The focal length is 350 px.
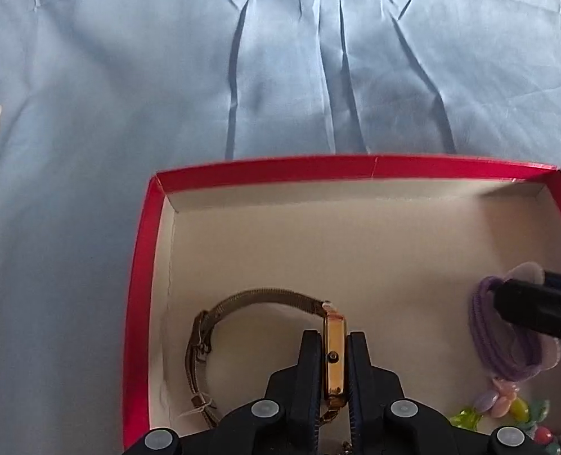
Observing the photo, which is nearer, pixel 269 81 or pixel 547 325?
pixel 547 325

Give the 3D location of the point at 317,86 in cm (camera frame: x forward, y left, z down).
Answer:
(23.0, -2.4, -10.0)

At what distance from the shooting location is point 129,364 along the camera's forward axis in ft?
0.331

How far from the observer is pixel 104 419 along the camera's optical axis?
0.384 feet

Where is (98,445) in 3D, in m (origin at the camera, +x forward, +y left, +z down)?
(0.110, 0.081, 0.088)

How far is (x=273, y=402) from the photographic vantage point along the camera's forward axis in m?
0.079

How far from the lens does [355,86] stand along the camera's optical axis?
0.222m

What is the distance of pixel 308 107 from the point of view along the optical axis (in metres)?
0.224

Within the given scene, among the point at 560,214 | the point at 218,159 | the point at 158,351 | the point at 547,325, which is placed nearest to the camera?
the point at 547,325

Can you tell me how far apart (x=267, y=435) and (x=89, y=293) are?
125mm

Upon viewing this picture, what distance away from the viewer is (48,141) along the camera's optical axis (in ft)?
0.722

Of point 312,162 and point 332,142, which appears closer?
point 312,162

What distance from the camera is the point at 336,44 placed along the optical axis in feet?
0.795

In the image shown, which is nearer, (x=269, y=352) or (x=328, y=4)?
(x=269, y=352)

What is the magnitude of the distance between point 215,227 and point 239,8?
0.186 meters

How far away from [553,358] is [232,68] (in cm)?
25.9

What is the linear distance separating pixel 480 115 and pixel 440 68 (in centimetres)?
5.5

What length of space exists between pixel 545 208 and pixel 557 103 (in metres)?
0.124

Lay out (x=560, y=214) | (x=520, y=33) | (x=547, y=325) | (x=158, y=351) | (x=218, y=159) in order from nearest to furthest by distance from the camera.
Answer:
(x=547, y=325) < (x=158, y=351) < (x=560, y=214) < (x=218, y=159) < (x=520, y=33)

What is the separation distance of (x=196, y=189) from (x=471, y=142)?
0.157m

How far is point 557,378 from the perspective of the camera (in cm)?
10.8

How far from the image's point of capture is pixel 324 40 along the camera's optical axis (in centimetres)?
24.3

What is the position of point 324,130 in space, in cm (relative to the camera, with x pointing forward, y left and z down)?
(21.5, -2.7, -6.2)
